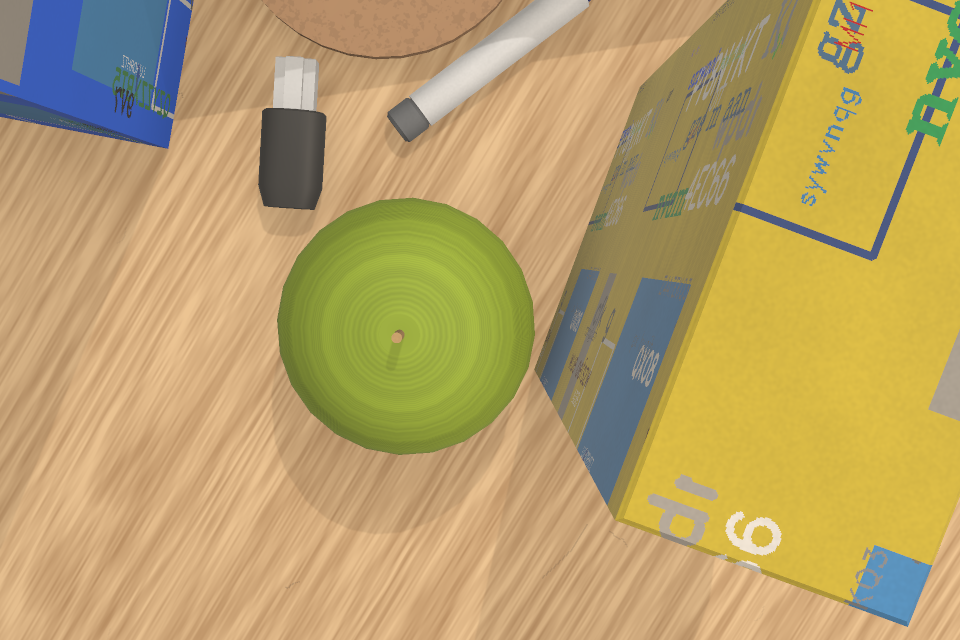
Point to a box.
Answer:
(780, 299)

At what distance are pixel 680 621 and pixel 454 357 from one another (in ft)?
0.415

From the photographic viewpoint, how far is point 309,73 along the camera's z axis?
1.049 ft

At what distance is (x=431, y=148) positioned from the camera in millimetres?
332

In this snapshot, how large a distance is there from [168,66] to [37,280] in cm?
7.6

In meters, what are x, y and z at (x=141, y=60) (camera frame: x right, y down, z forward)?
(-0.088, -0.068, 0.291)

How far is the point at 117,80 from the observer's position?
276 millimetres

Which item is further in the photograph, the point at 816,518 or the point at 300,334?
the point at 300,334

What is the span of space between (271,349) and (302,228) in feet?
0.123

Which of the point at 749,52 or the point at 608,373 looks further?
the point at 608,373

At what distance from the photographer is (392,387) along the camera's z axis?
10.77 inches

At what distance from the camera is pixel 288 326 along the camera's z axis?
284 millimetres

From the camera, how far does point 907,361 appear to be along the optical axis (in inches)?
5.67

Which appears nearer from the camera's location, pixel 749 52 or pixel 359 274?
pixel 749 52

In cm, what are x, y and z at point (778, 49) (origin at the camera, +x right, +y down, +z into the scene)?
(4.1, -3.7, 15.2)

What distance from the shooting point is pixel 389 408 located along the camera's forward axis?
27.6 cm

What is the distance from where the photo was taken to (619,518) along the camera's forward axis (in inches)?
5.73

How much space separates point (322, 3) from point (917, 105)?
0.719 feet
